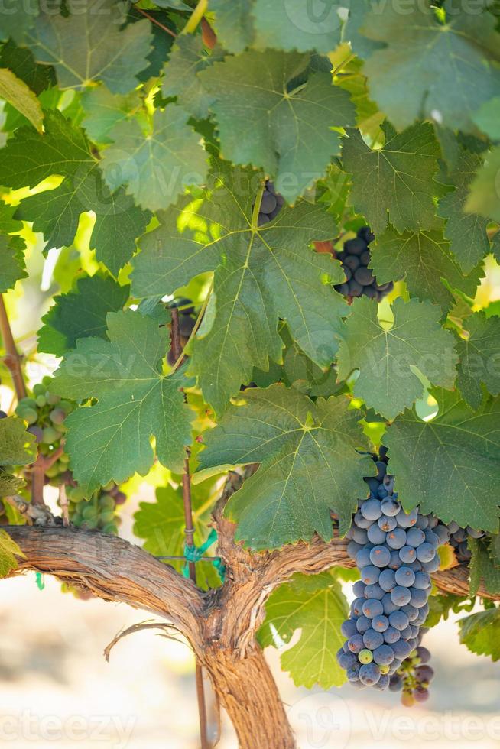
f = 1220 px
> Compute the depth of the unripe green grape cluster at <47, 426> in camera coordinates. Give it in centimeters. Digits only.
116.6
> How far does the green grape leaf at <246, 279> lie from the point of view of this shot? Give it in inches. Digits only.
37.0
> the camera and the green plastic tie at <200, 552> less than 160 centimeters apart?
yes
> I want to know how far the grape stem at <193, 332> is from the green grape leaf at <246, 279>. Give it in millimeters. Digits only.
93
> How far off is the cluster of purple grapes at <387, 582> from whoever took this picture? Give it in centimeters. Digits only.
99.0
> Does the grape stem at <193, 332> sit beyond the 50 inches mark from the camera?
no
